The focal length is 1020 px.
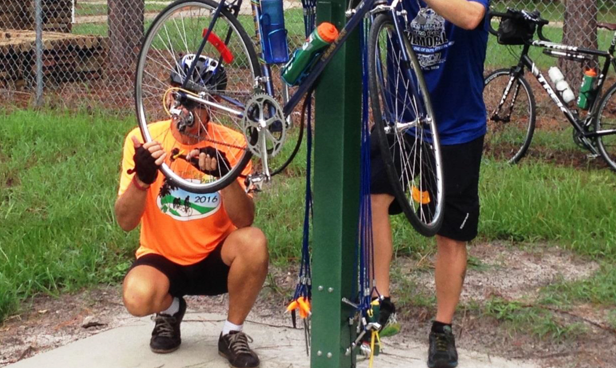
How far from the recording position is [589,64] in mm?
7967

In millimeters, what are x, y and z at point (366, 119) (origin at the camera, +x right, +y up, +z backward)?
(218, 239, -3773)

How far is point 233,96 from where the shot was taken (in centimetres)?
398

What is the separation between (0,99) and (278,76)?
253 inches

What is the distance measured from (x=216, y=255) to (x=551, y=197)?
2.80 meters

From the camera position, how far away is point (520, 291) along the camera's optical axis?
5146mm

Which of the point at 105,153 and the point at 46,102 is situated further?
the point at 46,102

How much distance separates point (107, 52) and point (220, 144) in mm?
7248

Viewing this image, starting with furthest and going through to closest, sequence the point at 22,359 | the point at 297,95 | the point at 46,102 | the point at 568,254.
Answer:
the point at 46,102 > the point at 568,254 > the point at 22,359 > the point at 297,95

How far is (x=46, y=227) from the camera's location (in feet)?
19.5

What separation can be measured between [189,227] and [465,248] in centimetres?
116

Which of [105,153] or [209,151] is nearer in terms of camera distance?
[209,151]

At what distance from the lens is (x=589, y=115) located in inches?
310

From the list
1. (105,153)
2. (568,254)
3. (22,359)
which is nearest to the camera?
(22,359)

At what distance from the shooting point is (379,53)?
11.7 ft

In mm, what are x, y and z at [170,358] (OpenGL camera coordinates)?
(-579, -731, -4342)

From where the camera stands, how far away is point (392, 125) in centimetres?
367

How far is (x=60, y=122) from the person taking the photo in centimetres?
867

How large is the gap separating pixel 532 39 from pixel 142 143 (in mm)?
4790

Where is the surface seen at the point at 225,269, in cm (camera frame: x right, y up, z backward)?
(-34, -36, -428)

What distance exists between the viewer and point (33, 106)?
381 inches

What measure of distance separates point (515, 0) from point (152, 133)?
13.8 metres

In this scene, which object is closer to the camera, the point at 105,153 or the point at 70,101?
the point at 105,153
